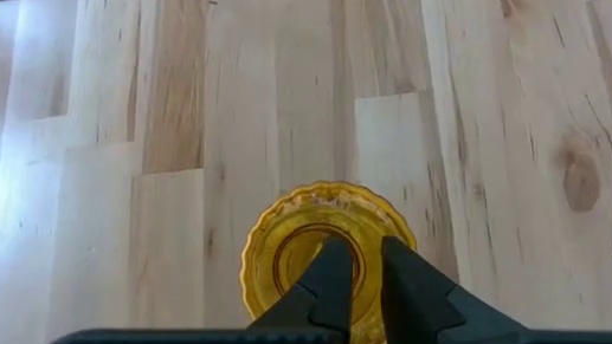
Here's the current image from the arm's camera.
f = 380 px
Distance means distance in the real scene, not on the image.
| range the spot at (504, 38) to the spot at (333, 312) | 20.6 cm |
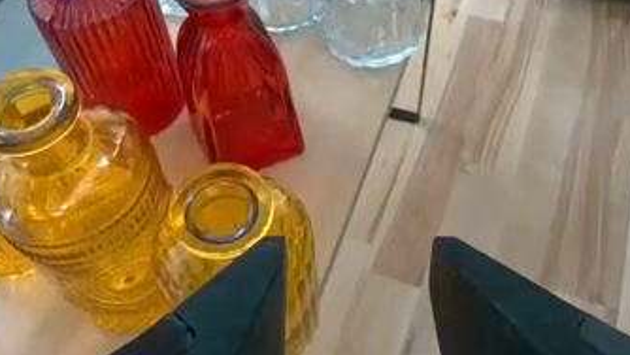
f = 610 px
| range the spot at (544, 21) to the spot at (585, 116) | 11.8 cm |
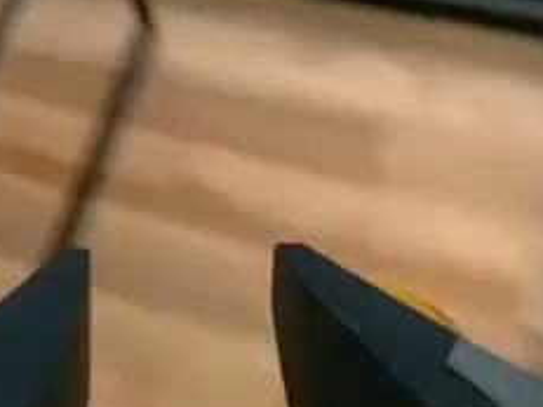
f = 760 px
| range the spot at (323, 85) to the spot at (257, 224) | 8.1 cm |
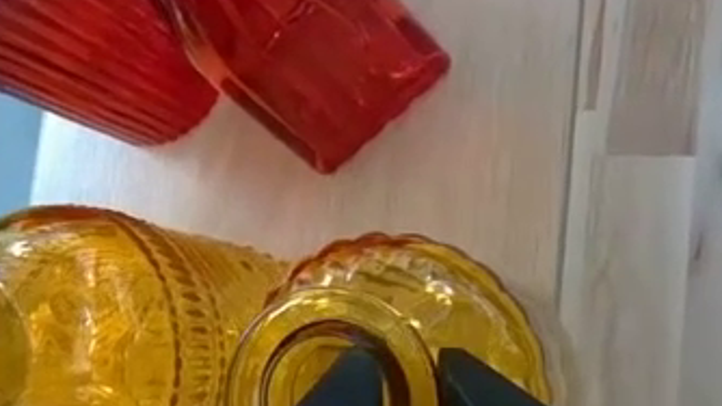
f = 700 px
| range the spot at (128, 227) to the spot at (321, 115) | 6.8 cm |
